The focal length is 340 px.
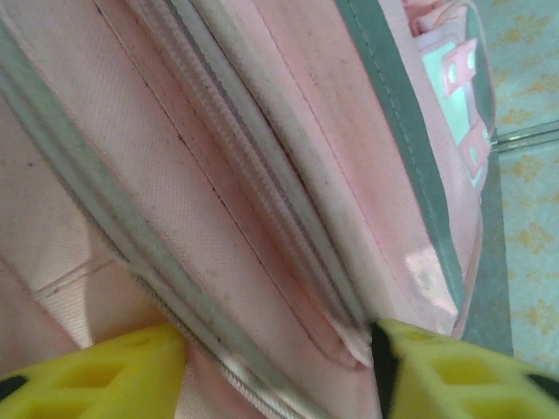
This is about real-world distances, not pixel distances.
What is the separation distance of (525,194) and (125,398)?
798 millimetres

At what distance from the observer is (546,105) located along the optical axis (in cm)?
60.1

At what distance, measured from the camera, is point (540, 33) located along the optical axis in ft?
1.520

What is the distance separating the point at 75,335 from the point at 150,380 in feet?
0.080

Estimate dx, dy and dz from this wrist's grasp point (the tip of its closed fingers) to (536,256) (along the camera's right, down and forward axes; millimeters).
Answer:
(479, 50, 531)

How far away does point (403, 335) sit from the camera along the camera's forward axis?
0.258 feet

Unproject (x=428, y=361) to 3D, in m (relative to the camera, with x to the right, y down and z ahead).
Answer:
(0.031, 0.030, 0.068)

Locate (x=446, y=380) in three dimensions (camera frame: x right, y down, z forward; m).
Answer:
(0.035, 0.035, 0.070)

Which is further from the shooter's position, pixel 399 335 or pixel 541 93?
pixel 541 93

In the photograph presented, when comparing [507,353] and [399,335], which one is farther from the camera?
[507,353]

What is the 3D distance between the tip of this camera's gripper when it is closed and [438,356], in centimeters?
4.0

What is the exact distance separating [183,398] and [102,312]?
0.102 feet

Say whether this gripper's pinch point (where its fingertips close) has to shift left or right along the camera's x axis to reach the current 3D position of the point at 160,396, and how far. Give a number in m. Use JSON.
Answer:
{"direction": "left", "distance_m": 0.027}

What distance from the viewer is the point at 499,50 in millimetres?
496

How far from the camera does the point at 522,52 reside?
0.497 meters

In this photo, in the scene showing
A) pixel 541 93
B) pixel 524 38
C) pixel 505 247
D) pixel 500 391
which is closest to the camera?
pixel 500 391

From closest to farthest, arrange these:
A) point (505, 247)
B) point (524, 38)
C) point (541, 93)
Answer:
point (524, 38), point (541, 93), point (505, 247)

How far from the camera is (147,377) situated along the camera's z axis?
7.1 centimetres

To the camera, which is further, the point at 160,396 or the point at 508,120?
the point at 508,120

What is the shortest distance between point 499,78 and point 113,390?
673 mm

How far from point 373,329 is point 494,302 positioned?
54.8cm

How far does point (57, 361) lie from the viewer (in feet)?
0.231

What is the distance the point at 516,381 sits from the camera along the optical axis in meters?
0.061

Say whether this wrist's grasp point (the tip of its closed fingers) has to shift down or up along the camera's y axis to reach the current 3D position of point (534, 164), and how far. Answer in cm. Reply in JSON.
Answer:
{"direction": "up", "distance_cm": 12.5}

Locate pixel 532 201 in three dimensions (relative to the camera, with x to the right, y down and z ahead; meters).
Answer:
(0.495, -0.018, 0.654)

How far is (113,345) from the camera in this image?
0.076 metres

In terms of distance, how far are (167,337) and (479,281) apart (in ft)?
1.737
